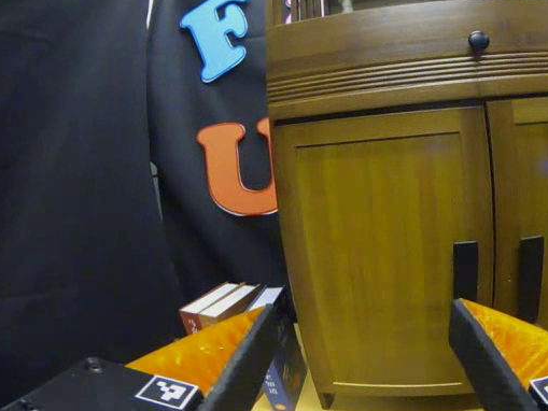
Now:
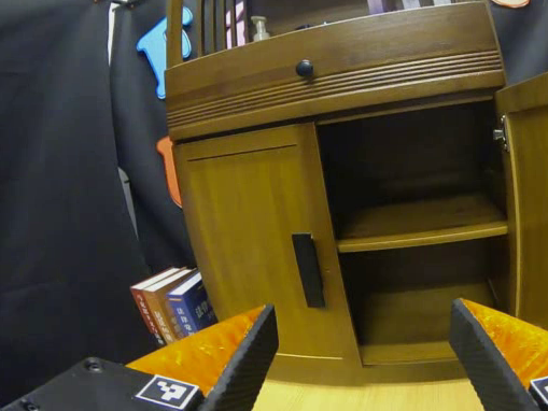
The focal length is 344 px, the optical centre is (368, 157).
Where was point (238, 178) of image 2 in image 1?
[372, 171]
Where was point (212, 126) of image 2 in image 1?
[338, 103]
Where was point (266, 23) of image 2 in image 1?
[353, 2]
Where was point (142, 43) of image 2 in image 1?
[187, 20]
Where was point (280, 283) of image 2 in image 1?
[410, 305]
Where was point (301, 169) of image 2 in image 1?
[463, 163]
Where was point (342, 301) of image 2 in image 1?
hidden
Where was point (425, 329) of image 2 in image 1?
hidden
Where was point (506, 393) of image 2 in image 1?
on the gripper
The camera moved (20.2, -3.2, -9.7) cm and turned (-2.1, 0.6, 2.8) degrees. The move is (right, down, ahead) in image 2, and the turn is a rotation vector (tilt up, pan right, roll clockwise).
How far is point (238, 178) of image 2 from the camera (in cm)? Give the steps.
Same point in image 1: (372, 171)
Lens distortion: too large to triangulate
Depth ≈ 50.7 cm
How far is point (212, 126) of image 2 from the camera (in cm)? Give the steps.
Same point in image 1: (338, 103)
Lens distortion: too large to triangulate
Depth ≈ 50.1 cm
